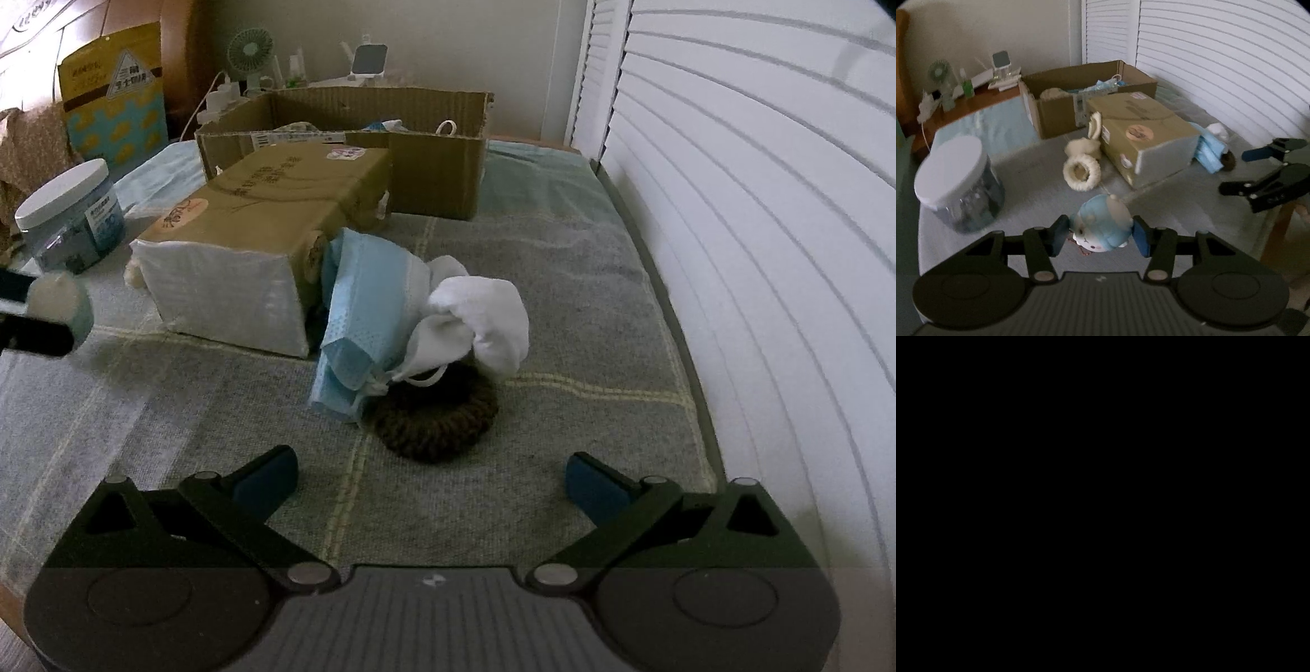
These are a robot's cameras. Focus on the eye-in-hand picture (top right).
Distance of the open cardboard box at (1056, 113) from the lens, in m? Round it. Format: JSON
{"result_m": 0.26}
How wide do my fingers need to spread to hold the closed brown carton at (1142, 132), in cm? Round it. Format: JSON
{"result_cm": 3}
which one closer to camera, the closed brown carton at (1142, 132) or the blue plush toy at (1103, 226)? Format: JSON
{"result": "blue plush toy"}
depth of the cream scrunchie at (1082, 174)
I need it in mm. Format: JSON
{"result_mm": 227}
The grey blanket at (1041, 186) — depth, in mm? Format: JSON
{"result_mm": 227}
